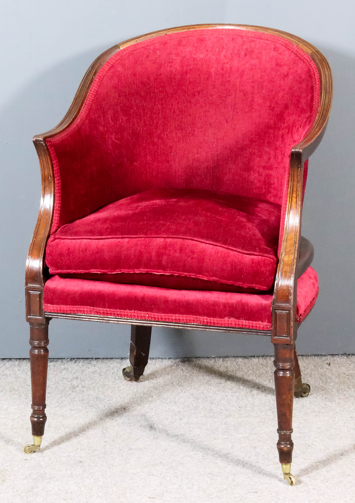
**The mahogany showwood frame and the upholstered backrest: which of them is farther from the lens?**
The upholstered backrest.

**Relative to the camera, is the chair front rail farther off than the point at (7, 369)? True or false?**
False.

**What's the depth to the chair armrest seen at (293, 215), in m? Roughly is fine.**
1.5 meters.

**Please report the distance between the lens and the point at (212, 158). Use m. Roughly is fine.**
1.9 meters.

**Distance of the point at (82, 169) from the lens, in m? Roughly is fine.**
1.7 meters.

